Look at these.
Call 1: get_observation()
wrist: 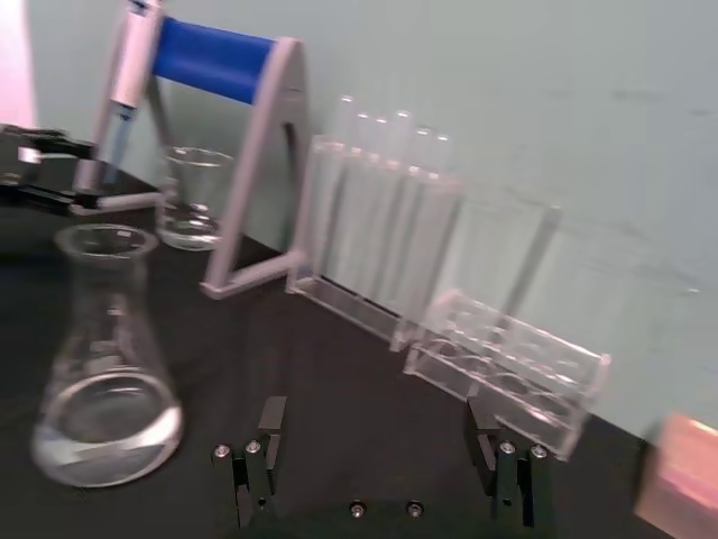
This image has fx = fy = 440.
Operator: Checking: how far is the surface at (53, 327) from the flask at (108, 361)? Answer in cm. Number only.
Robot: 18.0
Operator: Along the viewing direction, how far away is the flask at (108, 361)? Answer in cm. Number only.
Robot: 25.1
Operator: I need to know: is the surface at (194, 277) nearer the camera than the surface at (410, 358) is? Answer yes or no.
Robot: no
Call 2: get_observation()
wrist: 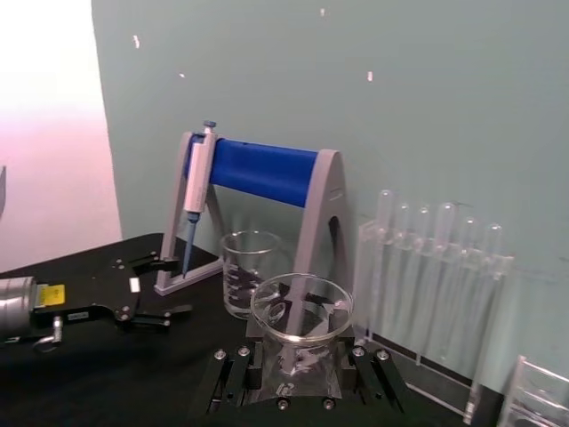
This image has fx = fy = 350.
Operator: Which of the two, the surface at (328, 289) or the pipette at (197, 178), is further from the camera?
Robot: pipette at (197, 178)
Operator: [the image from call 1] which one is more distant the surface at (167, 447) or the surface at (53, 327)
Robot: surface at (53, 327)
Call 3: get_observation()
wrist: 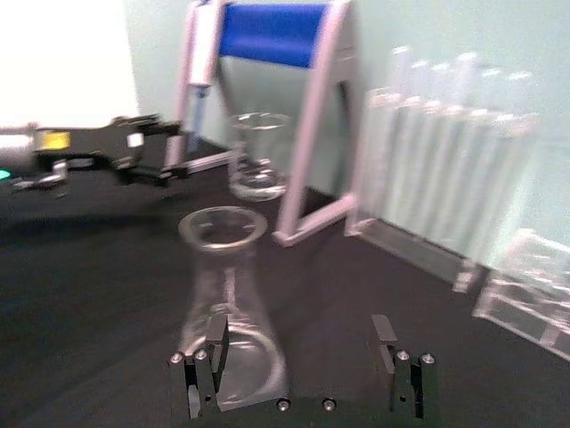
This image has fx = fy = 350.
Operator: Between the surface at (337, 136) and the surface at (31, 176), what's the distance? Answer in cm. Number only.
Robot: 38.9
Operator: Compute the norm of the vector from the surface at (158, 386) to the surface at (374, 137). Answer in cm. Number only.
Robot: 33.3
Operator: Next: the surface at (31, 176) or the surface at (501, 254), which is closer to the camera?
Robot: surface at (31, 176)
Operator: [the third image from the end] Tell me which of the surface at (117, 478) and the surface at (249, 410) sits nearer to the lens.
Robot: surface at (117, 478)
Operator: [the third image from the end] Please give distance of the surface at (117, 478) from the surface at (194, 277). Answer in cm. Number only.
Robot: 27.8
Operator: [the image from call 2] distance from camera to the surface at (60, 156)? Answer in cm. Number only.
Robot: 89.1
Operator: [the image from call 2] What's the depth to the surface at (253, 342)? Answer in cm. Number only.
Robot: 14.3
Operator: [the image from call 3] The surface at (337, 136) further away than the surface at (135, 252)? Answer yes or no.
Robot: yes
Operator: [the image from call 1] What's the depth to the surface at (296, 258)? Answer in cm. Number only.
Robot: 51.8
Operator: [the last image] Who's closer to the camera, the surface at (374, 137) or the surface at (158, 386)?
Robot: surface at (158, 386)
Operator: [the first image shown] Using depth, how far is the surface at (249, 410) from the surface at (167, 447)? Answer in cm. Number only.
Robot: 7.0
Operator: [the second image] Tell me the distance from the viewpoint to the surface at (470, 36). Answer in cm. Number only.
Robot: 35.5
